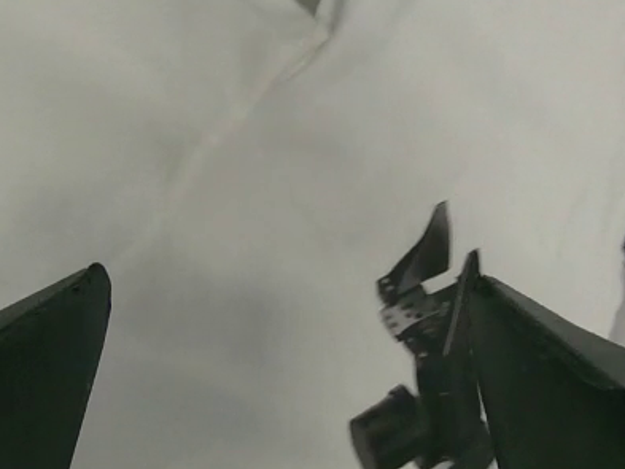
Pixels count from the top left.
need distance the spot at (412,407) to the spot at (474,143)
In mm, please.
140 millimeters.

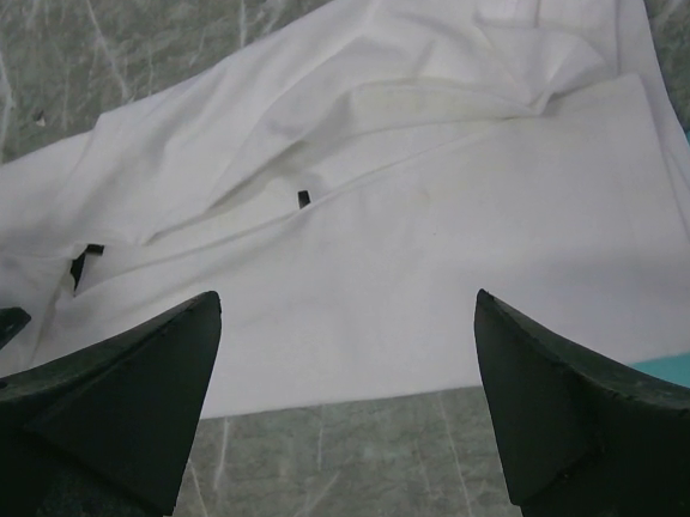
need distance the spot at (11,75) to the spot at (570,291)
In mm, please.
457 millimeters.

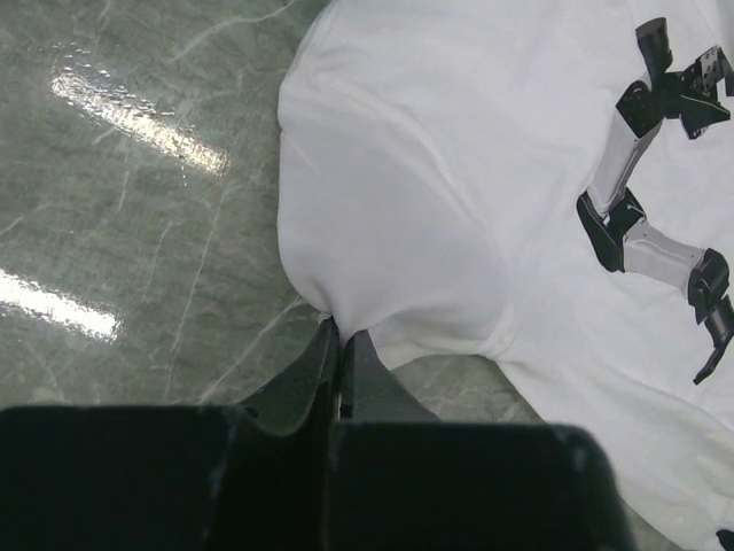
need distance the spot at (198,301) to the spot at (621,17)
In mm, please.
361 millimeters.

